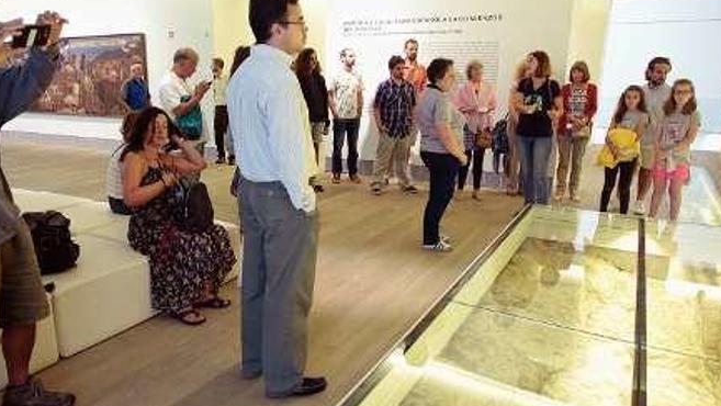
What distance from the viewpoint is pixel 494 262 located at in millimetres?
2624

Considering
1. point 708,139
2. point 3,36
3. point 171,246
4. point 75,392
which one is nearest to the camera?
point 3,36

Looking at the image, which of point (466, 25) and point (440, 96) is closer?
point (440, 96)

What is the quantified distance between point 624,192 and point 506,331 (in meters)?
4.44

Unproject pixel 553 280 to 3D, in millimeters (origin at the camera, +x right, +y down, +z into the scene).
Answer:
(968, 394, 2928)

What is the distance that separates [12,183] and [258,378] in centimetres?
698

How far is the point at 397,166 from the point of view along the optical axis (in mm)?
7601

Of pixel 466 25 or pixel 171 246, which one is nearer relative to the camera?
pixel 171 246

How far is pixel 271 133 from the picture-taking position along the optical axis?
225 cm

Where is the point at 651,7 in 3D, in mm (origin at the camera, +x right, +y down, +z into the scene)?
(7284, -4915, 15170)

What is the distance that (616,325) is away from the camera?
2.31 m

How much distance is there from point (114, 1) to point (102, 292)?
957cm

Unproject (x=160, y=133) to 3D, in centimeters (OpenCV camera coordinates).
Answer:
(-117, -41, 324)

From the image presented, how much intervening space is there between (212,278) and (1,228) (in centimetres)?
167

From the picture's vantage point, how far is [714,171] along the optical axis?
31.4 feet

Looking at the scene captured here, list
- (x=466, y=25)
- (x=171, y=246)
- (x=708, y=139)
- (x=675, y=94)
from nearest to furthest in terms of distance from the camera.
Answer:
(x=171, y=246) < (x=675, y=94) < (x=466, y=25) < (x=708, y=139)

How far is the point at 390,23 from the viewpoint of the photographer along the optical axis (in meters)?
8.11

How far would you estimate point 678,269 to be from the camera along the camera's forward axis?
3.04 meters

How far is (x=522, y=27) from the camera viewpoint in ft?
24.2

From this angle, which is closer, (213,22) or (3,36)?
(3,36)

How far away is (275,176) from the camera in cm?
231

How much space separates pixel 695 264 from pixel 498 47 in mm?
4992

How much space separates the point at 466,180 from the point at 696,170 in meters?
4.35
